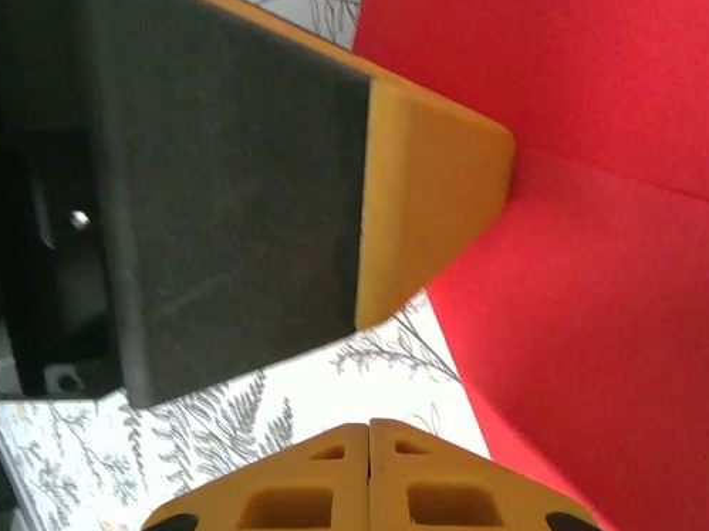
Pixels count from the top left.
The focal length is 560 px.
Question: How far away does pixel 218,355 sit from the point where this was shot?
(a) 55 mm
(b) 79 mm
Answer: b

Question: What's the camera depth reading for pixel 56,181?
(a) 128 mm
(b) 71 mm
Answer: b

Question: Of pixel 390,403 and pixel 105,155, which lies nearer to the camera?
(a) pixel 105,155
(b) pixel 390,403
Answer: a

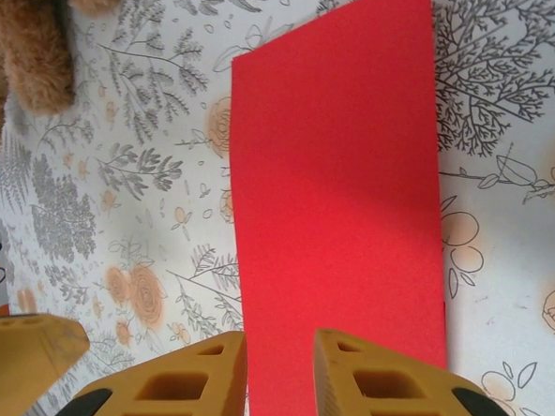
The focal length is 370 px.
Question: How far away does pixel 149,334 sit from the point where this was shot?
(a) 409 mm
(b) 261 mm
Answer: b

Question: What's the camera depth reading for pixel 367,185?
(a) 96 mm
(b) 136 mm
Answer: b

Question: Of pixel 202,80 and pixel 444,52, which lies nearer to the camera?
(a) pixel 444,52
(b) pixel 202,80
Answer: a

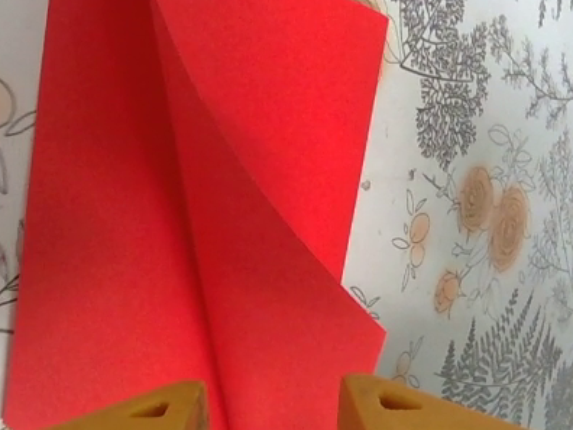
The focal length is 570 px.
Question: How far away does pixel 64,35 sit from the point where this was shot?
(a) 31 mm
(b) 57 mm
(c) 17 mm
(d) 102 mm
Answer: d

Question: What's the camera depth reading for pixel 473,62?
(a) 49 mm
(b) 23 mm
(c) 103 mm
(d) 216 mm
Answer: d

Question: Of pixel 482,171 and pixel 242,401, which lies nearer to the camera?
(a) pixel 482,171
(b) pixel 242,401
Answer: b

